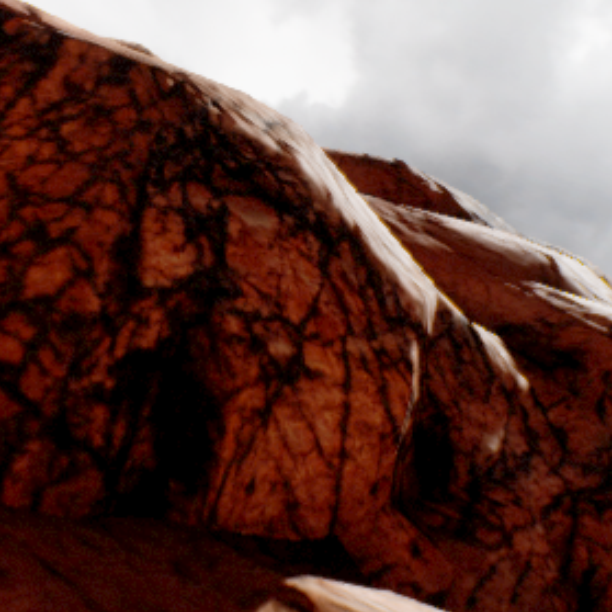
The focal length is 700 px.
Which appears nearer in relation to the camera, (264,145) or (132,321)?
(132,321)

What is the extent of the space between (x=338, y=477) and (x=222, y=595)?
275 centimetres

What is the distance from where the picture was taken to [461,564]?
11.9 meters

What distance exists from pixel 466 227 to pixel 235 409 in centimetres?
1513

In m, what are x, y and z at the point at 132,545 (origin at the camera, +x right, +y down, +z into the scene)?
(-1.83, 2.38, 7.65)

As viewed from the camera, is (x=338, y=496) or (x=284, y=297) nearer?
(x=284, y=297)

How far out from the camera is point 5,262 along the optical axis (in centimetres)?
777

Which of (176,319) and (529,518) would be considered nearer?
(176,319)

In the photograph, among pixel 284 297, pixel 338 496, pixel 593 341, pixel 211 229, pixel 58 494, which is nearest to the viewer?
pixel 58 494

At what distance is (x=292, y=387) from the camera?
30.8ft

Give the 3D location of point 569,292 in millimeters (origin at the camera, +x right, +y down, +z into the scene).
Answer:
(7044, -573, 20702)

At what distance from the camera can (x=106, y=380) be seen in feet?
25.6

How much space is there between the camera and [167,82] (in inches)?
359

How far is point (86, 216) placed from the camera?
801 cm

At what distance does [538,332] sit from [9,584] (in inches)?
553

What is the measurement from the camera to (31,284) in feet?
25.0

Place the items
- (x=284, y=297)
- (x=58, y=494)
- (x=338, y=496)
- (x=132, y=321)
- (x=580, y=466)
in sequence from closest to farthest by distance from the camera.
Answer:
1. (x=58, y=494)
2. (x=132, y=321)
3. (x=284, y=297)
4. (x=338, y=496)
5. (x=580, y=466)

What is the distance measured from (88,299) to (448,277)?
12.9 meters

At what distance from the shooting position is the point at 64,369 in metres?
7.53

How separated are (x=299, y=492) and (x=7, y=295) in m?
4.50

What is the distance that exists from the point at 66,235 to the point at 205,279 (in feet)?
5.81

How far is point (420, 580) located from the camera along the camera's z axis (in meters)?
11.2

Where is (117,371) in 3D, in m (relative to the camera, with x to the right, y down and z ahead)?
(-2.13, 0.70, 7.89)
